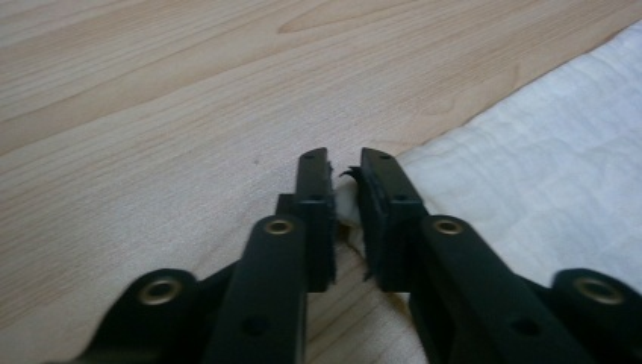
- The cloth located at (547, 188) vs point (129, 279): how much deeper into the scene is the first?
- 2 cm
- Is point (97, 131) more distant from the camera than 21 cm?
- No
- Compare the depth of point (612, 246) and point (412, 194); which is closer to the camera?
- Point (412, 194)
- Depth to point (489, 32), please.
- 15 cm
